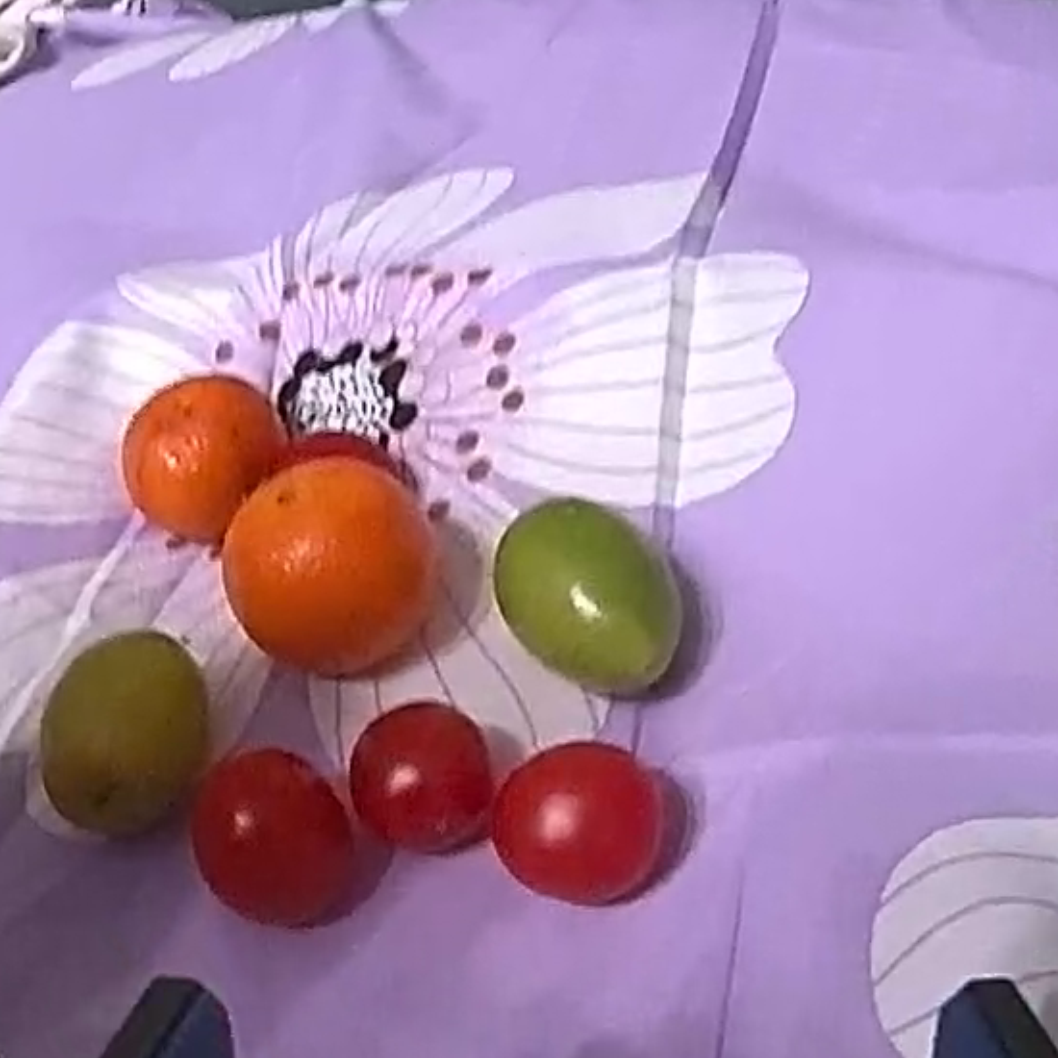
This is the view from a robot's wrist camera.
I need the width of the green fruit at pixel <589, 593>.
0.030 m.
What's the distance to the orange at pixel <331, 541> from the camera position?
0.227 m.
